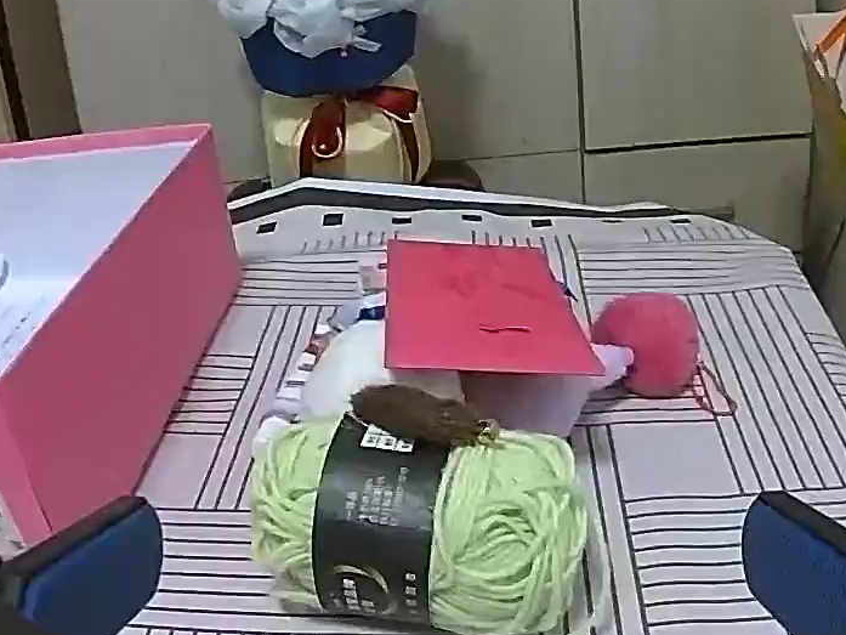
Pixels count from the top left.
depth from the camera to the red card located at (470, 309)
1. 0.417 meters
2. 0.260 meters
1
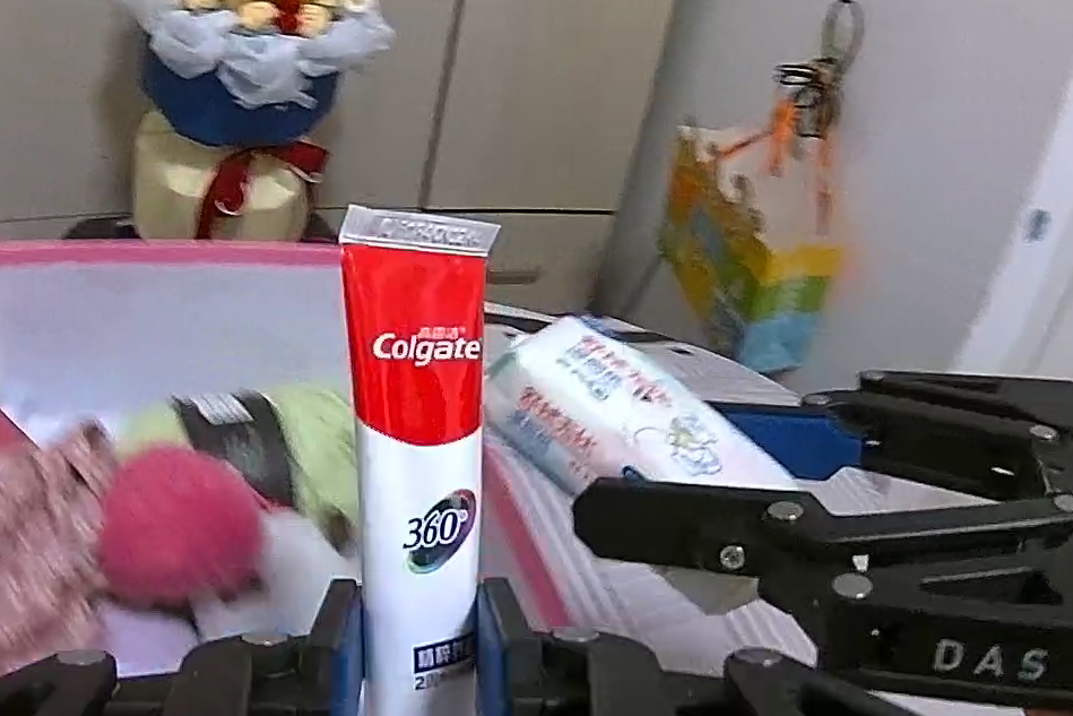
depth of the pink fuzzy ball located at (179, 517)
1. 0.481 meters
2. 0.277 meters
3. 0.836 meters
2
